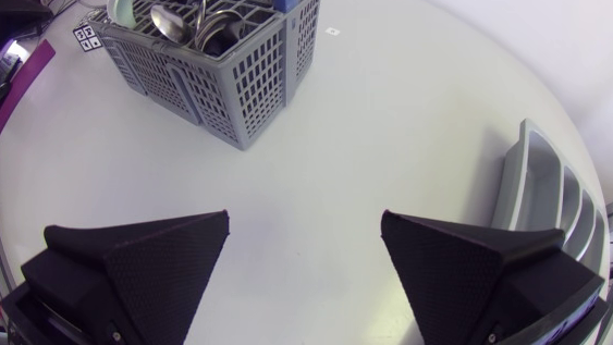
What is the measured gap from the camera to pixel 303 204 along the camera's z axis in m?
0.218

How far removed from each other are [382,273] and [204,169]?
0.190 metres

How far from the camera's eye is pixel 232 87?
0.148 metres

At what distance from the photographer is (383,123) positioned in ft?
0.839

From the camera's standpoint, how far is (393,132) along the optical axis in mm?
252

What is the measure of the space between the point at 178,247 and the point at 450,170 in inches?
10.34

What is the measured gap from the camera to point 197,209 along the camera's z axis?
0.210 metres

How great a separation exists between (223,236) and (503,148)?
344 mm

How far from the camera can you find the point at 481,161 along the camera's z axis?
246 millimetres

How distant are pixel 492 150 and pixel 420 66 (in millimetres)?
152

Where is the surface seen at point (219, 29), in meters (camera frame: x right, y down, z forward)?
(-0.052, -0.083, 0.121)

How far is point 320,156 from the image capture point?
0.236 meters

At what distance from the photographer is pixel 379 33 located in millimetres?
319

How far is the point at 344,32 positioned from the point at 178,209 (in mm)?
313

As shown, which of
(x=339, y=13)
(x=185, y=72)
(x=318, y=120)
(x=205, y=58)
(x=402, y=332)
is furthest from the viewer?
(x=339, y=13)

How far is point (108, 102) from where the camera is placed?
0.816ft

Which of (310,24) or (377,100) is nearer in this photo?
(310,24)

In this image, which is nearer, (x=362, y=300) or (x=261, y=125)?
(x=362, y=300)

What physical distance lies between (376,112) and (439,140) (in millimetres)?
81

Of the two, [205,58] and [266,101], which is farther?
[266,101]

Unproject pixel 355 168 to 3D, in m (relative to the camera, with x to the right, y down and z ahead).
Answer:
(0.047, -0.004, 0.234)

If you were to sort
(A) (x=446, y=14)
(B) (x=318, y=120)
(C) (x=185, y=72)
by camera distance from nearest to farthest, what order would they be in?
1. (C) (x=185, y=72)
2. (B) (x=318, y=120)
3. (A) (x=446, y=14)

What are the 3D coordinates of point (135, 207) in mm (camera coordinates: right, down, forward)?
(-171, 38, 204)
